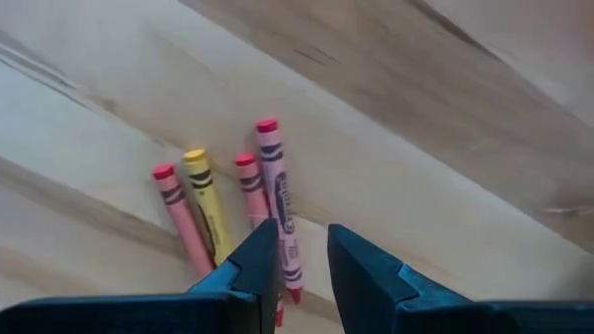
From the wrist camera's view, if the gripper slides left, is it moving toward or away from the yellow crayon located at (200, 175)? toward
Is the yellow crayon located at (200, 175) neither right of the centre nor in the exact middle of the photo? yes
